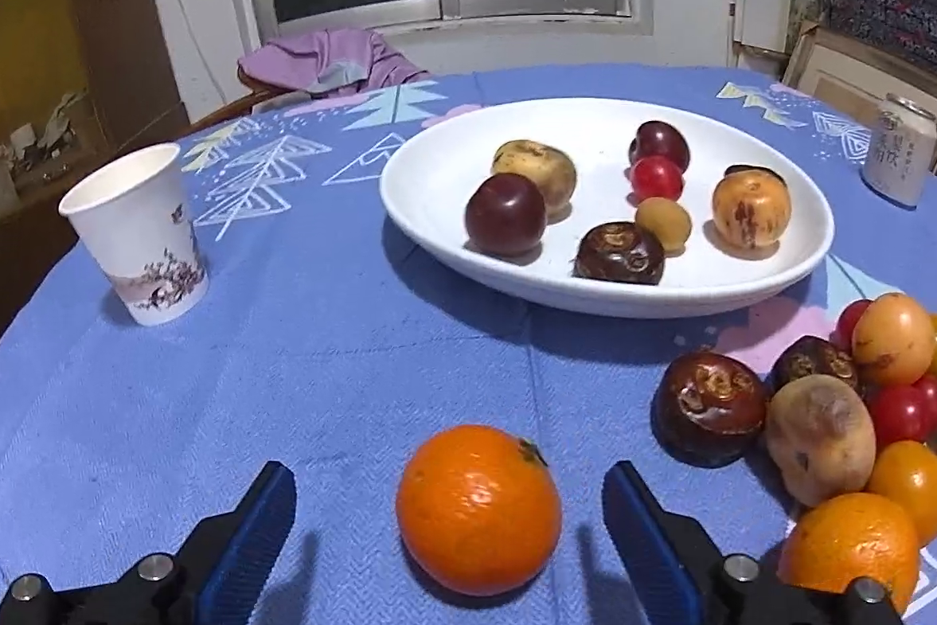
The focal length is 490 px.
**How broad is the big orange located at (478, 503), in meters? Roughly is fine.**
That'd be about 0.04 meters.

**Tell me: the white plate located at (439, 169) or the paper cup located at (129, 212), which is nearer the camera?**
Closer: the paper cup

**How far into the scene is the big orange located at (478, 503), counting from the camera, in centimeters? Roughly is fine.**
11 centimeters or so.

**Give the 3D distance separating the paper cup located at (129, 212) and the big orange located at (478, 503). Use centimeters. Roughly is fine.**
They're about 20 centimeters apart.

